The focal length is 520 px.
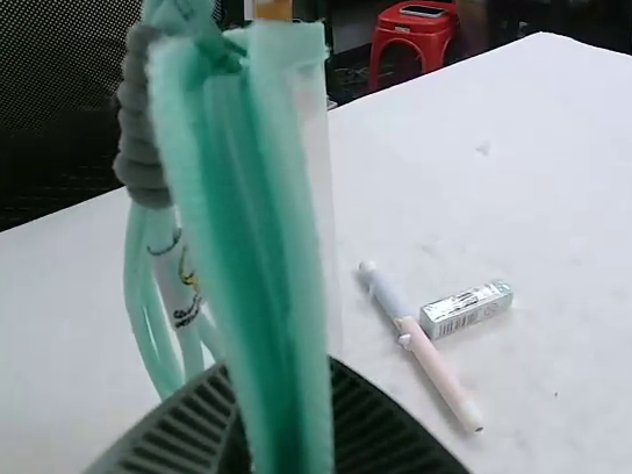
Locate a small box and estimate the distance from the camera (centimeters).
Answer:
(467, 309), 32.2 centimeters

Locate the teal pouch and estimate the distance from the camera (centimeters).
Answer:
(253,252), 8.8 centimeters

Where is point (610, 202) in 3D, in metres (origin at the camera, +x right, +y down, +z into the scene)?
(0.229, -0.027, 0.412)

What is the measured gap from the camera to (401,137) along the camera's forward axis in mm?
526

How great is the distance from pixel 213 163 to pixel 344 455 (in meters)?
0.057

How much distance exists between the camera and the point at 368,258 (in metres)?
0.387

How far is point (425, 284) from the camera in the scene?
0.361 meters

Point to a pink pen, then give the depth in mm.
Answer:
[423,351], 306 mm

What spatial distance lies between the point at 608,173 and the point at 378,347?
26.9 cm

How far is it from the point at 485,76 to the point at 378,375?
0.451 m

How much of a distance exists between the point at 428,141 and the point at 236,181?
0.455 metres

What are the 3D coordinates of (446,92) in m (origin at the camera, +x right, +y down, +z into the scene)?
(0.149, -0.164, 0.600)

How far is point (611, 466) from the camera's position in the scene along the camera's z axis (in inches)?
9.88

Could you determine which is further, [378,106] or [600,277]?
[378,106]

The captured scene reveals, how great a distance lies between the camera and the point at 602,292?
0.340 m

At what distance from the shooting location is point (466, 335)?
324 mm

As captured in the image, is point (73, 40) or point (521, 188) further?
point (73, 40)

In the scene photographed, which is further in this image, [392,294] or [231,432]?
[392,294]

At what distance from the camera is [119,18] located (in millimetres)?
678

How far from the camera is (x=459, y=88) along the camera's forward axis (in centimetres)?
60.3
